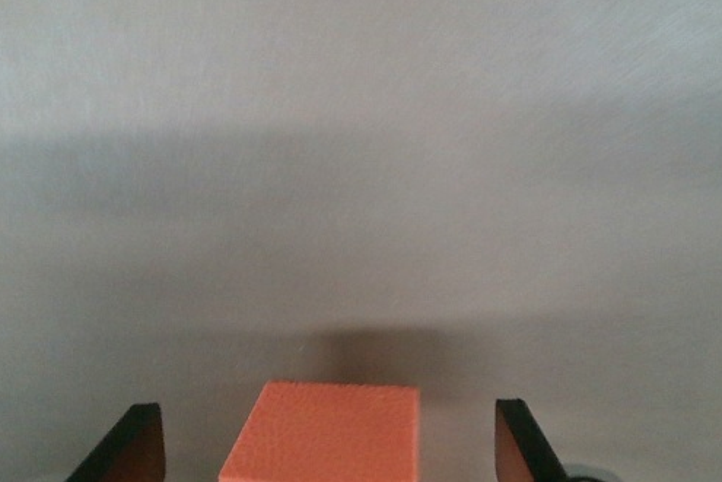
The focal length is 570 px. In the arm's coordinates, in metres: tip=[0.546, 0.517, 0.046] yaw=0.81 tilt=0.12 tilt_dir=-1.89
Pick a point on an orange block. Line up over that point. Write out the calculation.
Orange block: pixel (324, 463)
Going straight down, the gripper lands at: (358, 323)
Error right in the image: about -0.003 m
Error up in the image: about -0.021 m
Image right, in the arm's axes = (cos(yaw), sin(yaw)) = (cos(0.81), sin(0.81)) = (0.689, 0.724)
Image up, in the arm's axes = (-sin(yaw), cos(yaw)) = (-0.724, 0.689)
Move = error right * image right + error up * image up = -0.003 * (0.689, 0.724) + (-0.021) * (-0.724, 0.689) = (0.013, -0.017) m
New position = tip + move = (0.546, 0.517) + (0.013, -0.017) = (0.559, 0.500) m
Distance to move = sqrt(0.013^2 + (-0.017)^2) = 0.021 m
Lined up before the move (within 0.02 m)? 0.021 >= 0.02, so no
